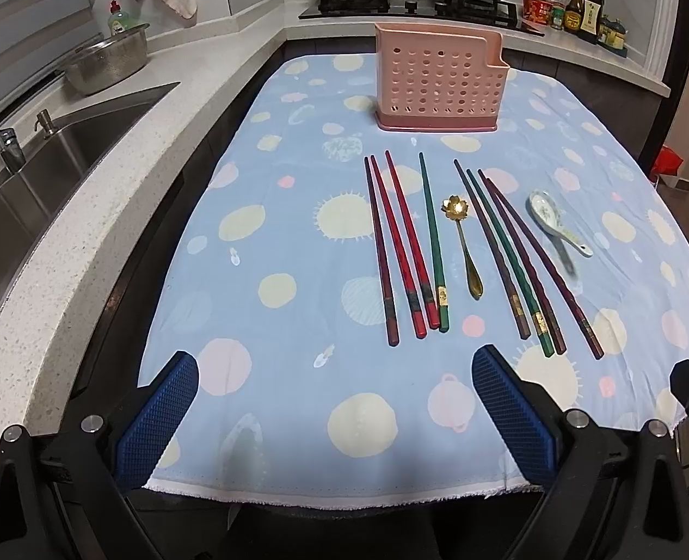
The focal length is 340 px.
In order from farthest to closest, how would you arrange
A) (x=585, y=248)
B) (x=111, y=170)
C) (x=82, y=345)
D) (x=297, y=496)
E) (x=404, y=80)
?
(x=404, y=80) > (x=111, y=170) > (x=585, y=248) > (x=82, y=345) > (x=297, y=496)

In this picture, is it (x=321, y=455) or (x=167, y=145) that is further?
(x=167, y=145)

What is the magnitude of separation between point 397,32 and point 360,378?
1.219ft

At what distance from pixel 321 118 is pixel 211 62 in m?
0.32

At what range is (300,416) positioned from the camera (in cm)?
22.1

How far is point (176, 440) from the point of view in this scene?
0.21 metres

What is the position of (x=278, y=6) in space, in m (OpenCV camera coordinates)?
(-0.248, -1.048, 0.955)

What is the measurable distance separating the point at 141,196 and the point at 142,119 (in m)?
0.20

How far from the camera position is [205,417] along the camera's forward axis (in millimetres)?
220

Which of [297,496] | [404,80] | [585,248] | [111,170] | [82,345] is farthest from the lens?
[404,80]

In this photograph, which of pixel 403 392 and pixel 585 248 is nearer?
pixel 403 392

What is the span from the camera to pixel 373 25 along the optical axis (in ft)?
2.22

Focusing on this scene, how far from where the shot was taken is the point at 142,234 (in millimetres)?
305

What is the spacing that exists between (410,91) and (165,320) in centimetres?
39.4

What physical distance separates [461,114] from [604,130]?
1.167 feet

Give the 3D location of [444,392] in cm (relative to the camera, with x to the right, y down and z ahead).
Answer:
(7.3, 8.2, 22.6)

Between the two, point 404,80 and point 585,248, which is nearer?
point 585,248

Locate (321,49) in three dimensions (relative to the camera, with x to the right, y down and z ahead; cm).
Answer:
(-5.8, -61.6, 74.3)

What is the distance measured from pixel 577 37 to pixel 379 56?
1.17m

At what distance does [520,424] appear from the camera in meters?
0.08

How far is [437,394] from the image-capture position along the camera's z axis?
22.5 cm

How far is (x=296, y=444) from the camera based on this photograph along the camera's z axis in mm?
210

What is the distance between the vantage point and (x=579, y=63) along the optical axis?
64.3 centimetres
